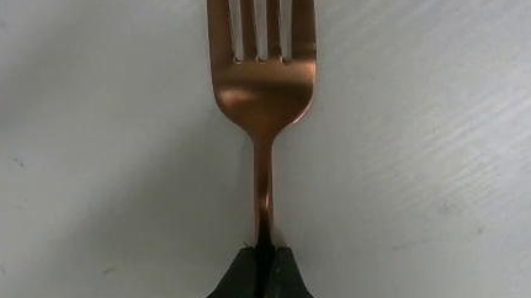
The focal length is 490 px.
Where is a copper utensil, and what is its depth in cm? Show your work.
Position in the image: (265, 94)
Edges: (213, 73), (316, 68)
Size in pixels = √((316 - 213)² + (73 - 68)²) = 103 px
Real size ≈ 2.6 cm
Distance = focal length · real size / size in pixels = 490 · 2.6 / 103 = 12.4 cm
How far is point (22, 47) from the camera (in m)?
0.124
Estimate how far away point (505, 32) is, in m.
0.120
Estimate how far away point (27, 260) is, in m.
0.154
